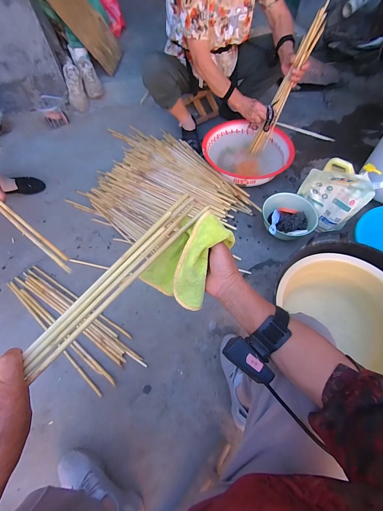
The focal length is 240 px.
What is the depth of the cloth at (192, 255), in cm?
38.6
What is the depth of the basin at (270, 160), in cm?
109.2
